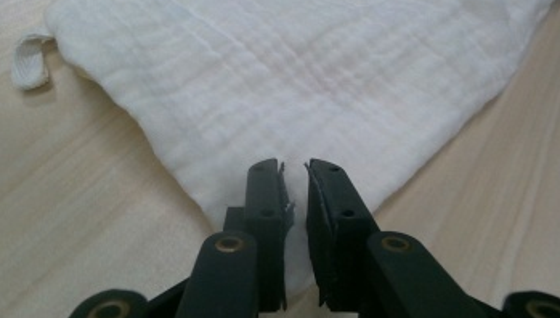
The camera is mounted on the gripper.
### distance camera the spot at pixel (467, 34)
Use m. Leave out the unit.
0.186

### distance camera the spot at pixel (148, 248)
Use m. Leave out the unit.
0.104

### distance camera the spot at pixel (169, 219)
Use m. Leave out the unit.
0.110

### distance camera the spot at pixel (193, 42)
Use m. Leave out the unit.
0.135

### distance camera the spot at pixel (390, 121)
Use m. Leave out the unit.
0.138

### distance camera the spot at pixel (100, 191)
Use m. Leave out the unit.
0.109

